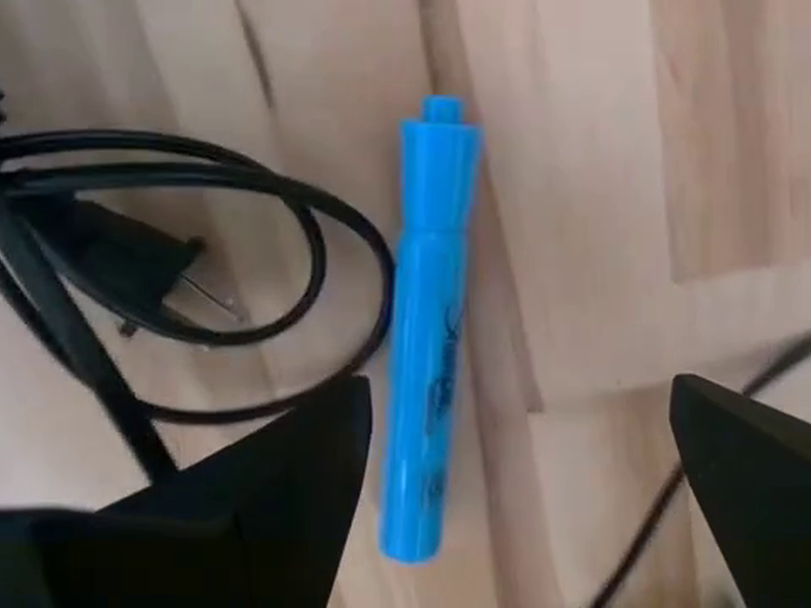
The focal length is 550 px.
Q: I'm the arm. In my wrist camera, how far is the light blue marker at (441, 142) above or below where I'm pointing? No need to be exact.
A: Up 5 cm.
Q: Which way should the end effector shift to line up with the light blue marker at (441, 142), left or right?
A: Left.
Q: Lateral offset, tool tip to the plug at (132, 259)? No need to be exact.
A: Left 9 cm.
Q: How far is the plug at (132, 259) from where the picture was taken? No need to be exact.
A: 12 cm.
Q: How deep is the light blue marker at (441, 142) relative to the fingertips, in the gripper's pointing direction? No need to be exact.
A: 3 cm.
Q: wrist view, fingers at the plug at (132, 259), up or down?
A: Up.
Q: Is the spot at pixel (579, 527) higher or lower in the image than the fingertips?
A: Lower.
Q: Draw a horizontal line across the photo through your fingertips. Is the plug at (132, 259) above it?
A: Yes.
